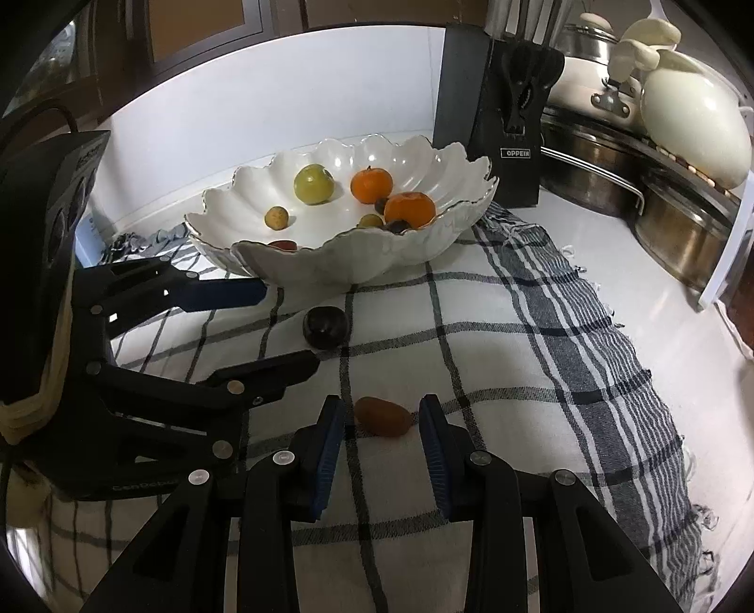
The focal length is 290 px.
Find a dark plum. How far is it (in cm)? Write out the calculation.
Location: (325, 327)
Edges: (303, 328), (349, 328)
Size in the image = 349 - 303 = 46 px
Physical size ≈ 2.8 cm
Depth = focal length * physical size / size in the image = 290 * 2.8 / 46 = 17.7 cm
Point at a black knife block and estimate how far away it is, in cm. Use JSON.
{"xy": [490, 113], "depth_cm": 22.7}
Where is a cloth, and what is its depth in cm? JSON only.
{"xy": [518, 377], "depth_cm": 15.3}
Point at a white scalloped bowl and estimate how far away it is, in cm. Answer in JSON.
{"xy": [358, 260], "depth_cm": 16.3}
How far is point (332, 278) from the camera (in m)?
0.184
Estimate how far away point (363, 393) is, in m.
0.157
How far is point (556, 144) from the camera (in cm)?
28.4
